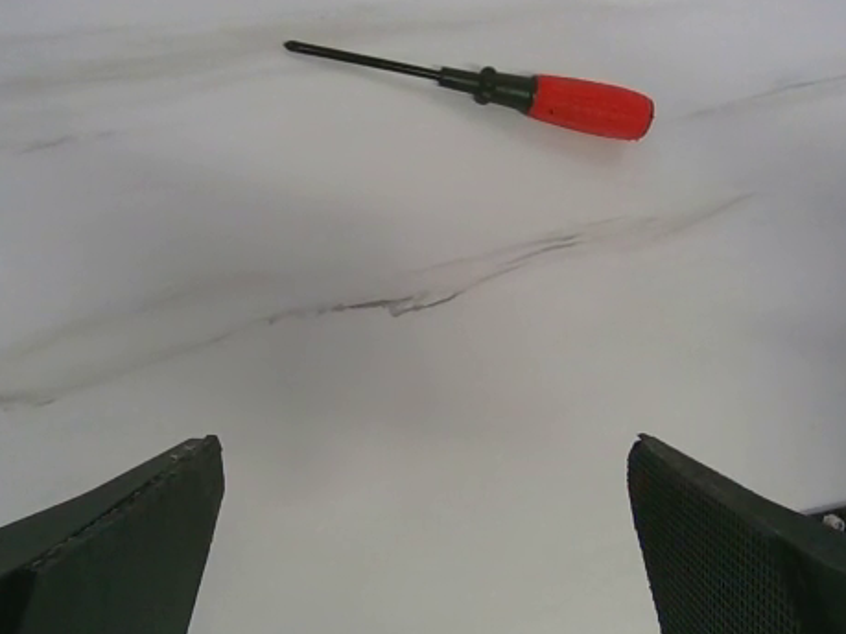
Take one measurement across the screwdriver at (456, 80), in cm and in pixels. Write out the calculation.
Real size ≈ 16.5 cm
Edge pixels: (286, 46), (651, 119)
Size in pixels = √((651 - 286)² + (119 - 46)²) = 372 px
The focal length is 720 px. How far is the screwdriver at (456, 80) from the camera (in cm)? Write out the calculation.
Distance = focal length · real size / size in pixels = 720 · 16.5 / 372 = 31.9 cm
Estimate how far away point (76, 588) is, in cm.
9.2
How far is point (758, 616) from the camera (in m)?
0.09
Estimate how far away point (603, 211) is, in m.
0.33
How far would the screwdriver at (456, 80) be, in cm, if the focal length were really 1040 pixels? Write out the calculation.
Distance = focal length · real size / size in pixels = 1040 · 16.5 / 372 = 46.1 cm
